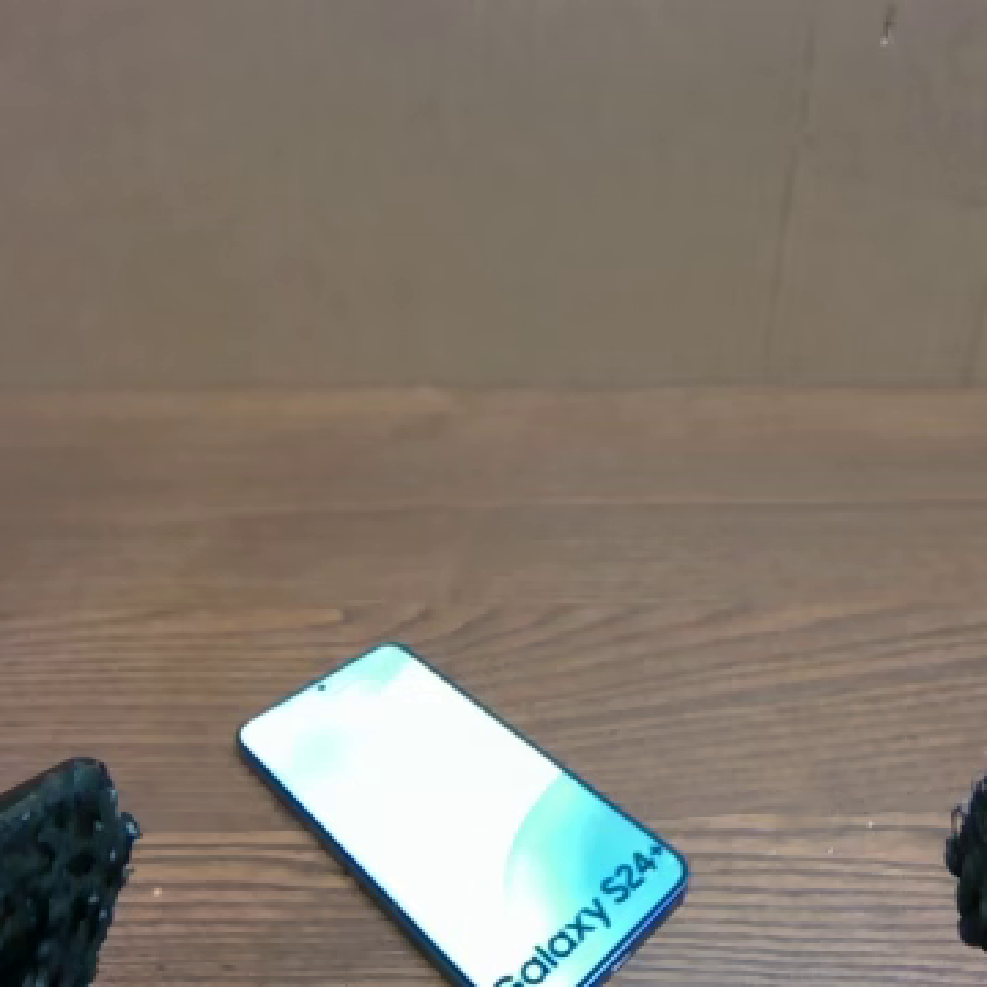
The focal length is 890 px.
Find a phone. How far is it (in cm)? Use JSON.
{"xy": [516, 873], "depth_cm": 27.2}
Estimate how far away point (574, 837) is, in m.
0.282
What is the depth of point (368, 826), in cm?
28.7
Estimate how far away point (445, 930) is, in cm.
25.6
